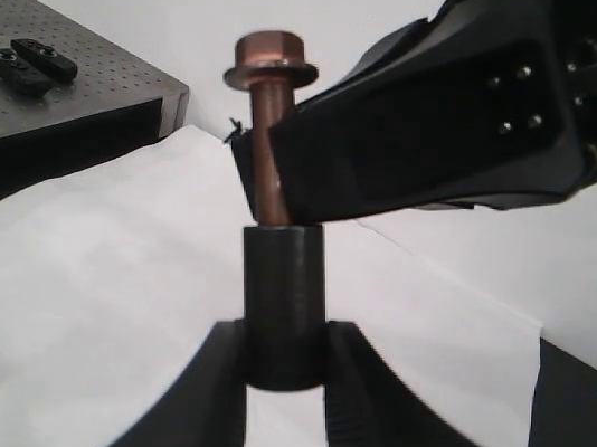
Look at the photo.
- Checking: how far is the spot at (360, 153) from my camera right now?
- roughly 12.5 cm
- Can you estimate how far the spot at (104, 239) is from the spot at (81, 89)?
- roughly 26.8 cm
- Tell me the distance from the camera to the spot at (460, 382).
- roughly 62.0 cm
- Work out how far the spot at (460, 382) is from the spot at (475, 416).
- roughly 4.2 cm
- camera to the spot at (475, 416) distance pls
- roughly 58.7 cm
- If you measured from the camera, would the spot at (476, 313) or the spot at (104, 239) be closer?
- the spot at (104, 239)
- Any idea how far the spot at (360, 153) is from the spot at (221, 192)?
- roughly 66.0 cm
